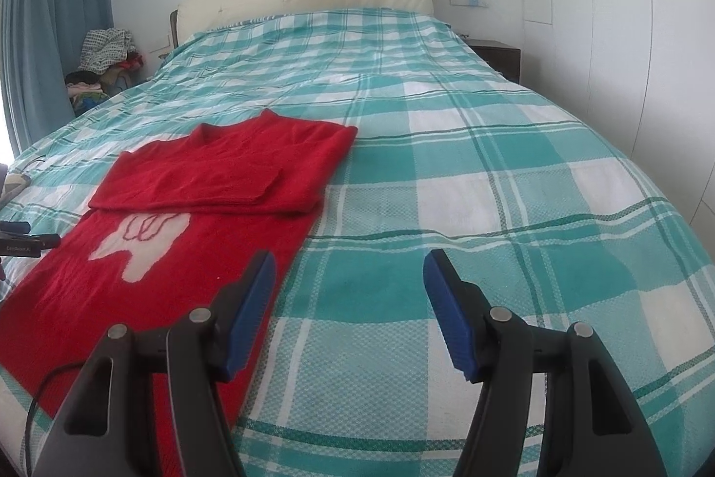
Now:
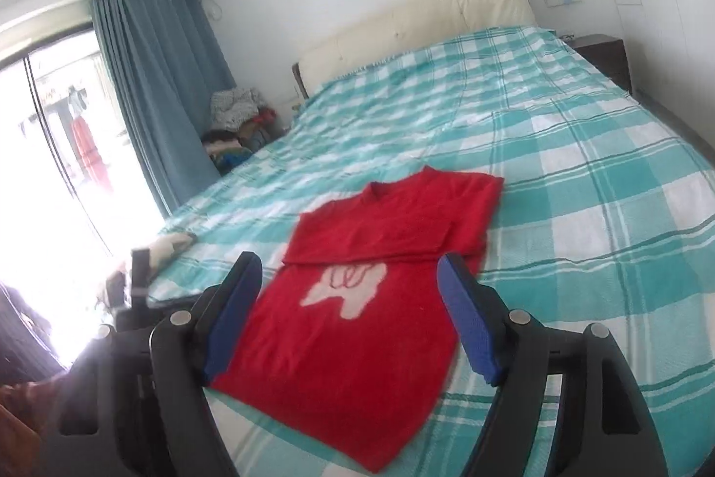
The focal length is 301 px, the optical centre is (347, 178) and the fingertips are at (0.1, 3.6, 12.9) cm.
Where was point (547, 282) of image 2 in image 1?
[409, 259]
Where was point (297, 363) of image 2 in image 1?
[67, 332]
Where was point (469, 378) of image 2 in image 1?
[283, 397]
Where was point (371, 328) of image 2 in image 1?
[154, 295]
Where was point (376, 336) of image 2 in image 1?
[158, 307]
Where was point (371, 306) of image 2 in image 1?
[159, 266]
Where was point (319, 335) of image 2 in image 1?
[95, 298]
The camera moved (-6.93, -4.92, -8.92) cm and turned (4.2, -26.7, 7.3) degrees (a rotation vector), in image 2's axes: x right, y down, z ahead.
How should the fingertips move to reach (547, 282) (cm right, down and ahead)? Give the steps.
In image 1: (409, 259)
Lens distortion: too large to triangulate
Estimated depth ≈ 25.8 cm
Right of the camera ≈ 21.6 cm
Down from the camera ≈ 11.2 cm
From the fingertips = (right, down, depth) - fingertips = (21.6, 11.2, 25.8) - (0.1, 3.6, 12.9) = (21.5, 7.6, 12.9) cm
Between the fingers? no
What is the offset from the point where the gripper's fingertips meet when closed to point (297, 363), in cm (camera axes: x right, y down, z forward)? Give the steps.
In image 1: (67, 332)
Lens distortion: too large to triangulate
Estimated depth ≈ 30.2 cm
Right of the camera ≈ -5.9 cm
Down from the camera ≈ 21.7 cm
From the fingertips = (right, down, depth) - fingertips = (-5.9, 21.7, 30.2) - (0.1, 3.6, 12.9) = (-6.0, 18.1, 17.3) cm
Between the fingers? no
